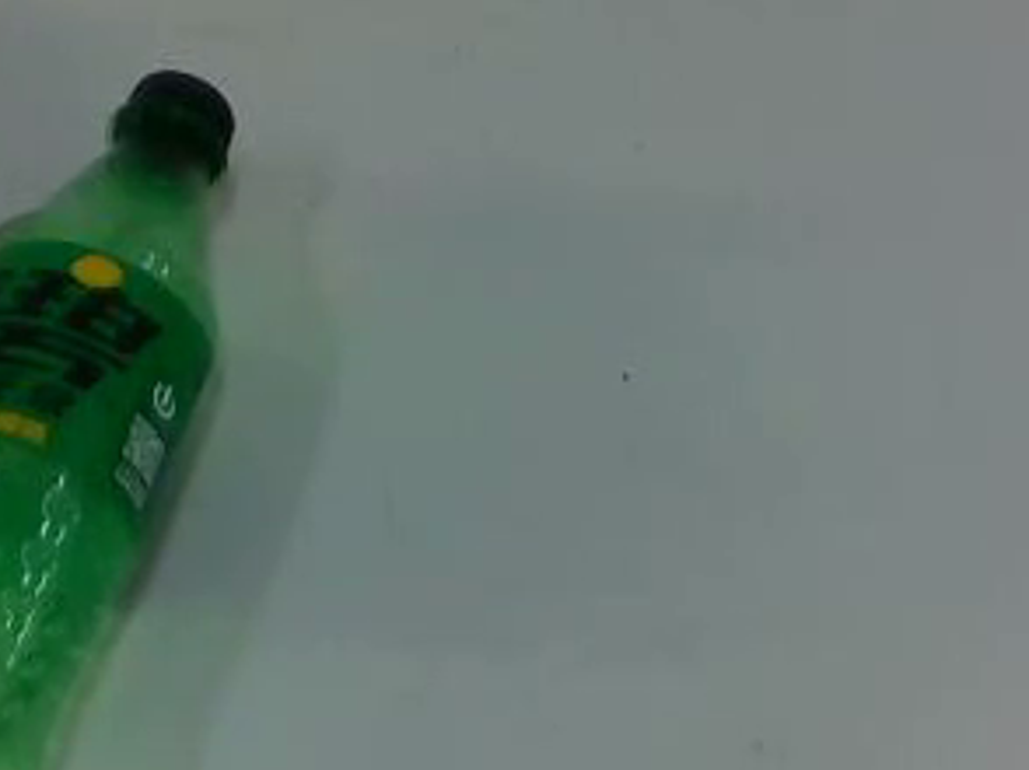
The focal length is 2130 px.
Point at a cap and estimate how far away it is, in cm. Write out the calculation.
Position in the image: (173, 113)
Edges: (131, 96), (229, 141)
Size in pixels = √((229 − 131)² + (141 − 96)²) = 108 px
Real size ≈ 2.8 cm
Distance from the camera = focal length × real size / size in pixels = 2130 × 2.8 / 108 = 55.2 cm
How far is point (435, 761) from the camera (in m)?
0.458
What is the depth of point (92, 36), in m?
0.629
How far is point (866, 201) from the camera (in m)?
0.568
